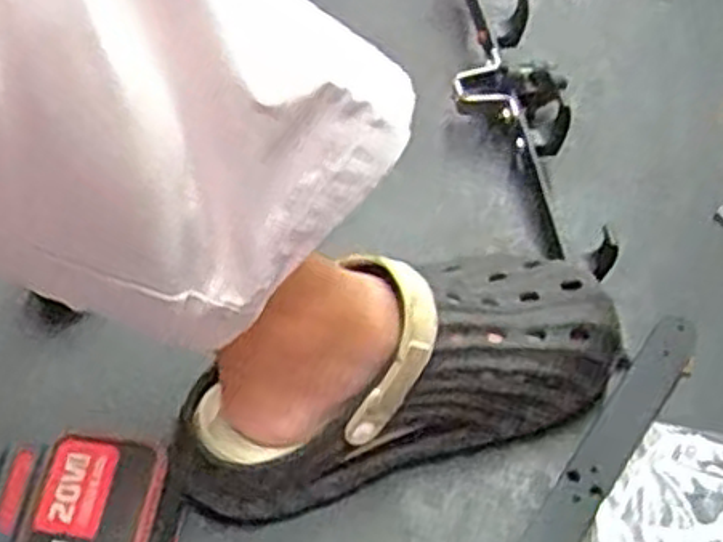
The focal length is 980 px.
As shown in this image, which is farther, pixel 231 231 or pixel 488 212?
pixel 488 212

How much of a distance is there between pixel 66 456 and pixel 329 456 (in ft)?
0.520

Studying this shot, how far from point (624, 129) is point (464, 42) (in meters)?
0.149

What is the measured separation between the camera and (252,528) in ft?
2.035

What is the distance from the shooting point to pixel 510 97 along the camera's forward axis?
780mm

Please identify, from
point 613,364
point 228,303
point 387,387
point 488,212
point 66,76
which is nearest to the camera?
point 66,76

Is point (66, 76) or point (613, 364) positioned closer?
point (66, 76)

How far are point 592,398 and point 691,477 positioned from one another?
0.258ft

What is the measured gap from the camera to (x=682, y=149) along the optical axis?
0.805m

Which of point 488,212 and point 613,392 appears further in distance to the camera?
point 488,212

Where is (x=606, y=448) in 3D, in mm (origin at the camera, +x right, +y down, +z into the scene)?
(160, 116, 647)

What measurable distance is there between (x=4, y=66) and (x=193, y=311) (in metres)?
0.179

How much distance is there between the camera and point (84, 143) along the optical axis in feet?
1.182

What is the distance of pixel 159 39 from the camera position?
1.254 feet

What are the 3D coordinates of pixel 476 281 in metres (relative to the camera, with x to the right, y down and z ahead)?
(0.075, 0.007, 0.644)

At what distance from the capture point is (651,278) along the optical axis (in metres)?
0.737

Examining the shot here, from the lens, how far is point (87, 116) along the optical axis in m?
0.354

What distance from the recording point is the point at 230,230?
1.489 feet

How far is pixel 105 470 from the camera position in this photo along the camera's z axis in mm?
561

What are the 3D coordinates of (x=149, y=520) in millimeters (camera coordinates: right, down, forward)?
(-121, 142, 552)

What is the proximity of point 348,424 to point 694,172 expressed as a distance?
37.9 centimetres

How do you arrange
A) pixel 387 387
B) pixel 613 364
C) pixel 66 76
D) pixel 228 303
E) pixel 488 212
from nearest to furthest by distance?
1. pixel 66 76
2. pixel 228 303
3. pixel 387 387
4. pixel 613 364
5. pixel 488 212
